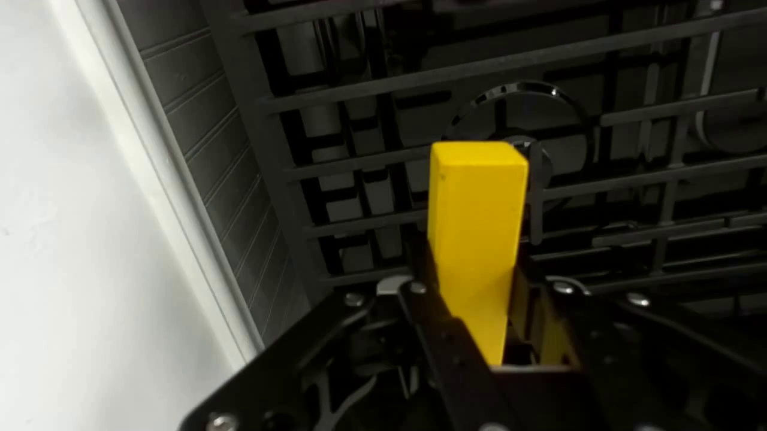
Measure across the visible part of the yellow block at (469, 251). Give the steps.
True size ~ 2.8 cm
Endpoints: (432, 250), (516, 254)
Size in pixels = sqrt((516 - 432)**2 + (254 - 250)**2) = 84 px
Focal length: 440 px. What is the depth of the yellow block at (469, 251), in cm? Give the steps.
Distance from the camera = focal length * true size / size in pixels = 440 * 2.8 / 84 = 14.7 cm
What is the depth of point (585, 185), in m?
0.324
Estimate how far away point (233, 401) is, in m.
0.085
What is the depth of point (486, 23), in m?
0.293
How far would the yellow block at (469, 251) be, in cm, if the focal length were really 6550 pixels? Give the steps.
Distance from the camera = focal length * true size / size in pixels = 6550 * 2.8 / 84 = 218.3 cm
